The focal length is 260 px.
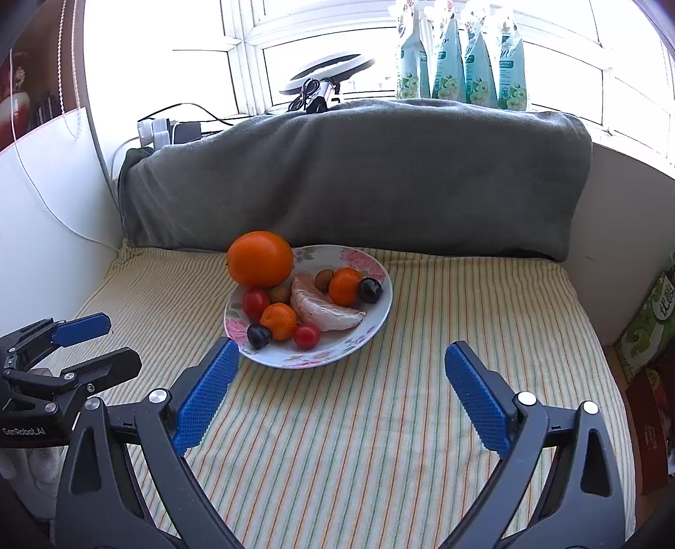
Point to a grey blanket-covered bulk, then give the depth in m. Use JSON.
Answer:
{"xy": [360, 177], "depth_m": 0.282}

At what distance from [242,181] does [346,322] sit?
21.5 cm

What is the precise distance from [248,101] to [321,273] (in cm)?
95.7

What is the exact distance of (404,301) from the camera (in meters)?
0.276

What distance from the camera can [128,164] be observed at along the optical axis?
347 mm

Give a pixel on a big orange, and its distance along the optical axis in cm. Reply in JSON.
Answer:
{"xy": [260, 259], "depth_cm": 25.7}

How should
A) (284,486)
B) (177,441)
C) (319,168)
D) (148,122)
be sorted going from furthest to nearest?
(148,122) > (319,168) > (284,486) > (177,441)

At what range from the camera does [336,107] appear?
26.4 centimetres

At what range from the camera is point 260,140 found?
0.268m

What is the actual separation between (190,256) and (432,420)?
418 mm

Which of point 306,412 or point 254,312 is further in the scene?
point 254,312

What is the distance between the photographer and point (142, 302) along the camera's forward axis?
1.102 feet

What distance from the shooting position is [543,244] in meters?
0.255

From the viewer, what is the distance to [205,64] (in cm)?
64.7

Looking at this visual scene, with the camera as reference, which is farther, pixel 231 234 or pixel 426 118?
pixel 231 234

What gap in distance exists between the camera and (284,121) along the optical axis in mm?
263

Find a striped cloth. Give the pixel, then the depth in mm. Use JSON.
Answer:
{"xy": [467, 306], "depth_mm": 255}

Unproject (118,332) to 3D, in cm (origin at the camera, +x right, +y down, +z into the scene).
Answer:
(-33.6, 9.0, 29.2)

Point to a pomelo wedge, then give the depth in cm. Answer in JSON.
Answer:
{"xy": [323, 307], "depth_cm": 24.8}

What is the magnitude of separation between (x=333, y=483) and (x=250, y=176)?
1.081 feet

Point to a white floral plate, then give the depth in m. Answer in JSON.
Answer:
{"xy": [376, 314], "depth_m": 0.237}

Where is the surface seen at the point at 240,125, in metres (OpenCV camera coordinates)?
(-0.116, -0.176, 0.262)
